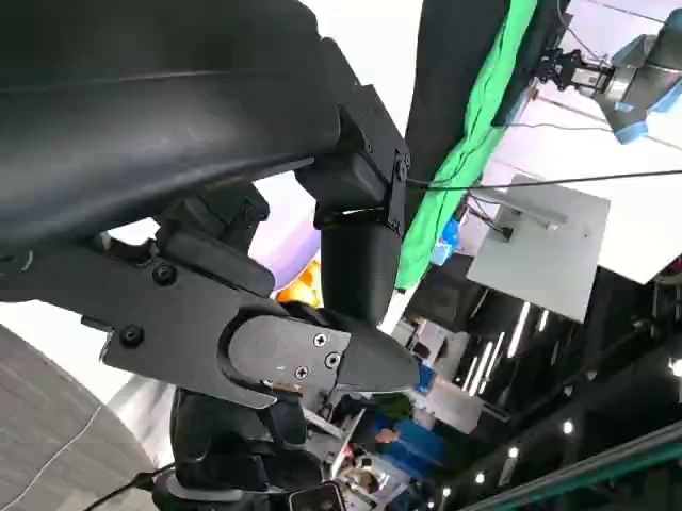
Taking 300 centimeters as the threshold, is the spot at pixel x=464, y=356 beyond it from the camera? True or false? true
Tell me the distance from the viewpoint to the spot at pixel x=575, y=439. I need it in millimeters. approx. 3303 millimeters
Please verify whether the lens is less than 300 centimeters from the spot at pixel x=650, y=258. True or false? true
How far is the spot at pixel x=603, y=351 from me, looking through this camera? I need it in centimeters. approx. 345.5 centimeters
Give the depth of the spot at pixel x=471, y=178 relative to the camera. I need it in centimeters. approx. 103.3 centimeters
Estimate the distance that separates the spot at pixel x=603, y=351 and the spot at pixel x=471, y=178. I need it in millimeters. approx. 3191 millimeters
